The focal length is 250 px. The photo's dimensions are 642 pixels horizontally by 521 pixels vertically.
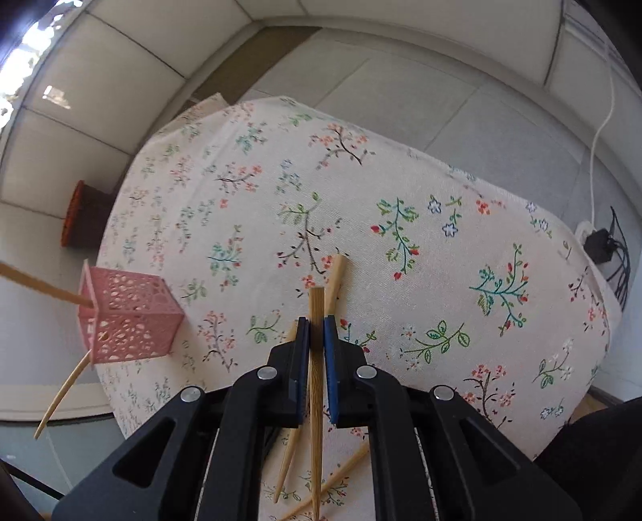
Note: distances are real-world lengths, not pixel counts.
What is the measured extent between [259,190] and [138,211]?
23.6 centimetres

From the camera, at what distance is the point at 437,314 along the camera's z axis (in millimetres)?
139

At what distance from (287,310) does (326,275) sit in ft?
0.129

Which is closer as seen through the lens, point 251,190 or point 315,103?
point 251,190

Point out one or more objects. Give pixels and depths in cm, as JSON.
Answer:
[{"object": "chopstick", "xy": [316, 321], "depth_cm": 12.2}]

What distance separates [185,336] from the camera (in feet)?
0.730

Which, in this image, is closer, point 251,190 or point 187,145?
point 251,190

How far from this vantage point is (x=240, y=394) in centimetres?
6.6

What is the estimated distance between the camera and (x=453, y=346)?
5.20 inches

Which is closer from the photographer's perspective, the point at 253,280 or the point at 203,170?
the point at 253,280

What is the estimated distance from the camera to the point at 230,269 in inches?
8.17

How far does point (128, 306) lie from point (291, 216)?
6.58 inches

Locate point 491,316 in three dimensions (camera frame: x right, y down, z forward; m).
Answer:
(0.109, 0.032, 0.124)

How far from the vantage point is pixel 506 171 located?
1.121 ft

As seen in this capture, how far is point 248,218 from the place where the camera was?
0.207 metres

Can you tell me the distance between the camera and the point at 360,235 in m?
0.166

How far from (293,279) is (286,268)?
10mm

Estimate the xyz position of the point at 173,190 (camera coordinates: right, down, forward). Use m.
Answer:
(-0.183, -0.095, 0.268)
